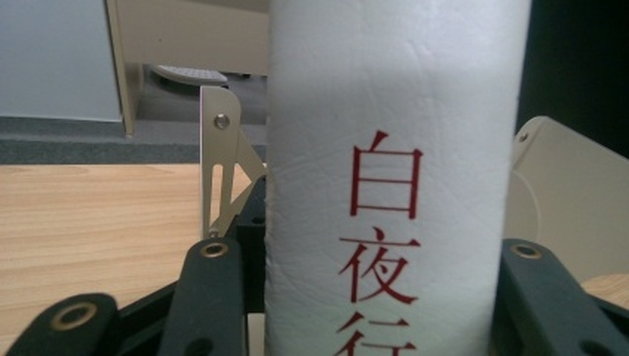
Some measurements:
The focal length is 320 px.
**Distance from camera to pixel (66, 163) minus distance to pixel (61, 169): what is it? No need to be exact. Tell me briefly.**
by 79 centimeters

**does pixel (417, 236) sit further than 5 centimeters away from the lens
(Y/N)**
Y

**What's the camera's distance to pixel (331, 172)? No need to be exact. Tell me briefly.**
I'd say 6 centimeters.

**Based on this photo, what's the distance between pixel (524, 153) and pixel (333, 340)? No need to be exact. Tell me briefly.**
About 32 centimeters apart.

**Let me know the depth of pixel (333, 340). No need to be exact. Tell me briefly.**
Estimated at 7 centimeters.

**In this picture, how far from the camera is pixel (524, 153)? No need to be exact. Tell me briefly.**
Estimated at 31 centimeters.

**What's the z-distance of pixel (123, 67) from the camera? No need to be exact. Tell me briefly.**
Depth: 122 centimeters.

